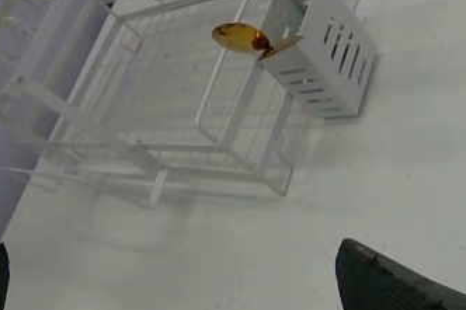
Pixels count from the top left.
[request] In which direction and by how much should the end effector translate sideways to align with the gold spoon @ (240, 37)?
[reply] 5 centimetres to the right.
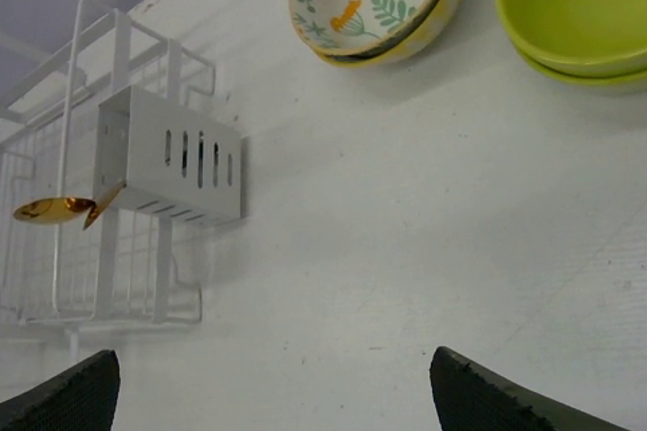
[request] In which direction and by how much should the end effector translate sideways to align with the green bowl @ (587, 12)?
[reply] 17 centimetres to the right.
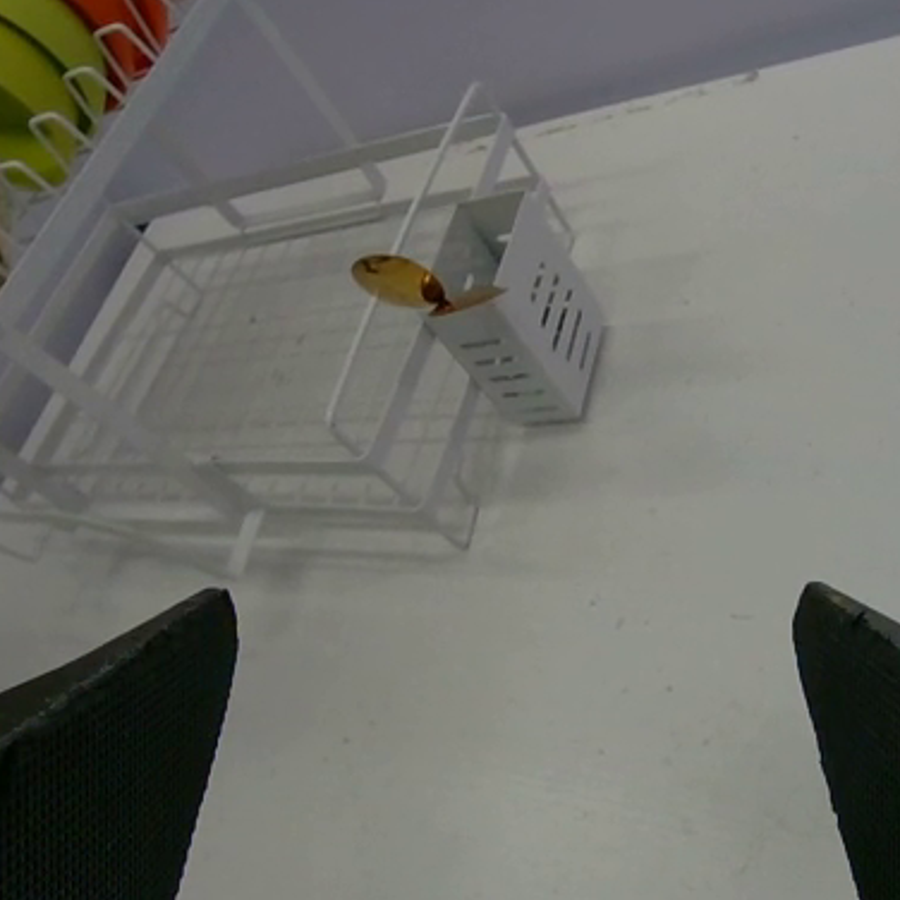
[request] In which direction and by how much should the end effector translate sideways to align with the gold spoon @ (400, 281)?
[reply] 6 centimetres to the left.
